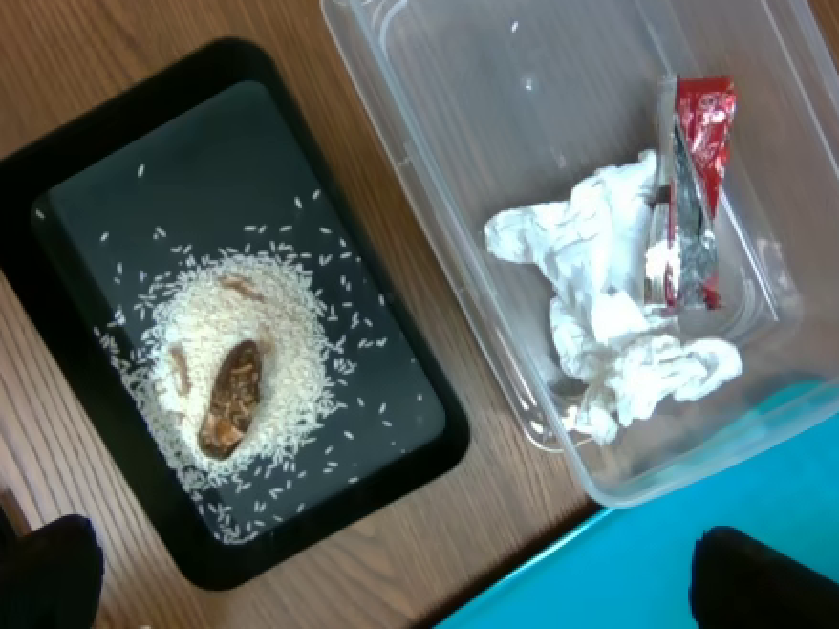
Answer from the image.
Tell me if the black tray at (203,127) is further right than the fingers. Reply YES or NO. NO.
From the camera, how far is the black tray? 368 mm.
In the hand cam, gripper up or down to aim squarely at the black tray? Up.
